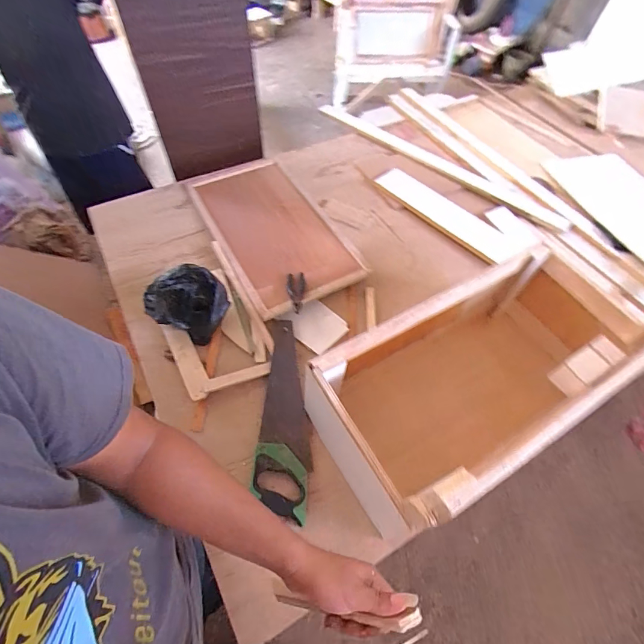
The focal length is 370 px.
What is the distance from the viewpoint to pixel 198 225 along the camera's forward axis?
107.9cm

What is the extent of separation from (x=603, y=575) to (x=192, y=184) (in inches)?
74.15

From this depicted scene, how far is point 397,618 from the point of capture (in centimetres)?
39.0

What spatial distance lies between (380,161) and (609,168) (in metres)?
0.788

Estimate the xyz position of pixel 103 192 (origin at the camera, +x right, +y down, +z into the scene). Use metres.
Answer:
(-0.791, -0.467, 1.338)

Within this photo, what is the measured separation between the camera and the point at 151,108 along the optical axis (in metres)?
1.808

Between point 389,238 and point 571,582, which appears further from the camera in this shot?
point 571,582

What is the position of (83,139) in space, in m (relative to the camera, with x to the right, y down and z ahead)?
(-0.783, -0.599, 1.214)

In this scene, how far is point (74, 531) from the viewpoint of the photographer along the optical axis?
277 mm

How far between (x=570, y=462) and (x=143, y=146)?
2.532 metres

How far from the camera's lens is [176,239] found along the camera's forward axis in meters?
1.051

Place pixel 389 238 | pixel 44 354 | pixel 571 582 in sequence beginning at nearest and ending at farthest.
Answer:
pixel 44 354 < pixel 389 238 < pixel 571 582

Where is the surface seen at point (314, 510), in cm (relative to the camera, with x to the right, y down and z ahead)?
(-1.4, 36.2, 71.1)

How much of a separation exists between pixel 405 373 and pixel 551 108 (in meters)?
1.282

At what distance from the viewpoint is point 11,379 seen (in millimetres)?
256

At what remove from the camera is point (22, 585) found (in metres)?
0.235

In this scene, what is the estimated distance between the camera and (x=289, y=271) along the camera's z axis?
38.77 inches

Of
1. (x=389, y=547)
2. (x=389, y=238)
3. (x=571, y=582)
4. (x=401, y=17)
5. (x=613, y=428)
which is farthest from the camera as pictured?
(x=401, y=17)

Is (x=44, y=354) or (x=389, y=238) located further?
(x=389, y=238)

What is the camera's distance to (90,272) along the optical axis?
64.46 inches

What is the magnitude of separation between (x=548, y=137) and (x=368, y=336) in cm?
136.4

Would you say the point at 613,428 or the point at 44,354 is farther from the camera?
the point at 613,428

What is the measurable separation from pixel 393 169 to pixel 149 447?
3.698ft
